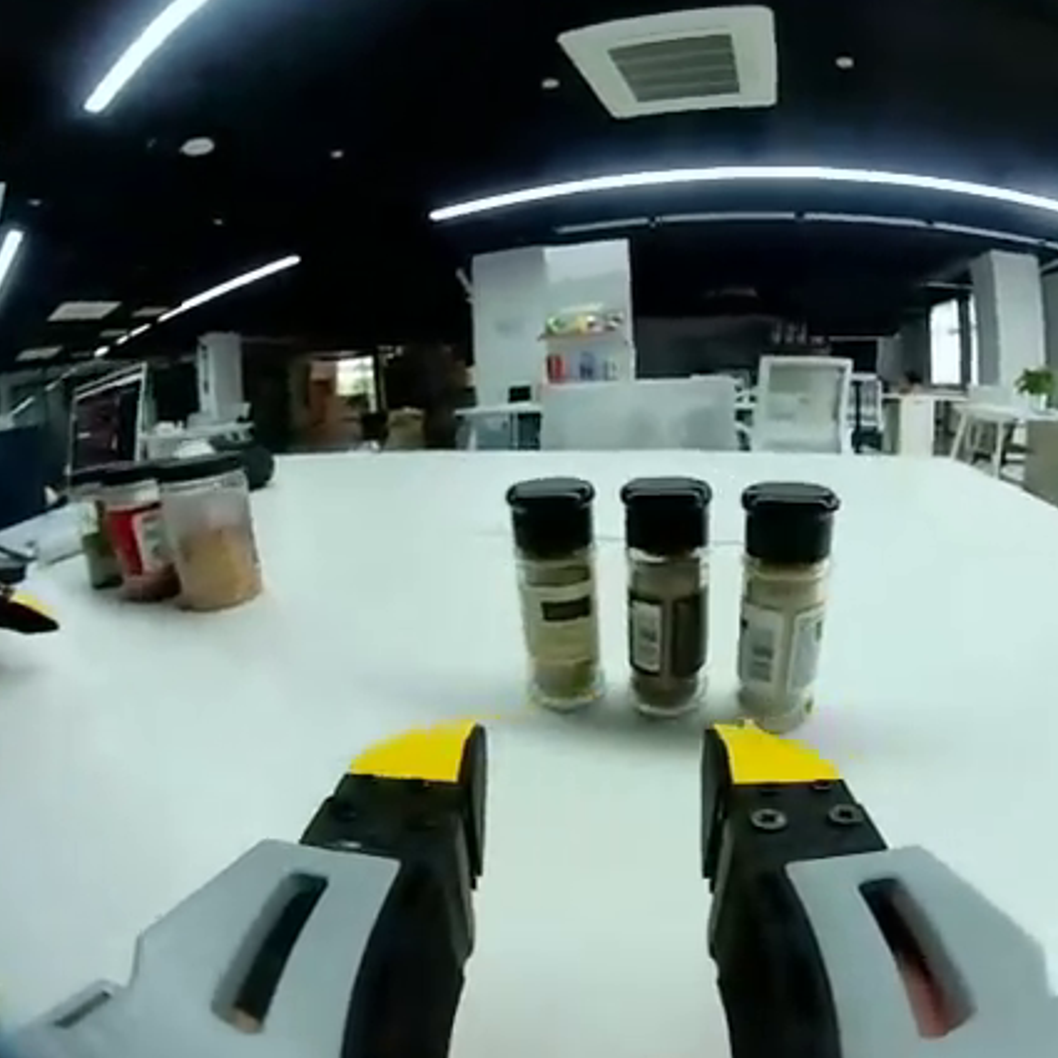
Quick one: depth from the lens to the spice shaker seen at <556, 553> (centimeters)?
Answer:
22.4 cm
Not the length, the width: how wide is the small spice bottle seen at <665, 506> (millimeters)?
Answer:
33 mm
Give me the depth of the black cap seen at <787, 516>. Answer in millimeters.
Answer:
192 mm
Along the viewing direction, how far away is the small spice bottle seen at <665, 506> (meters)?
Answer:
0.210 m
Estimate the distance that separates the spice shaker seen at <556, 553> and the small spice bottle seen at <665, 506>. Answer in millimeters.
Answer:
52 mm
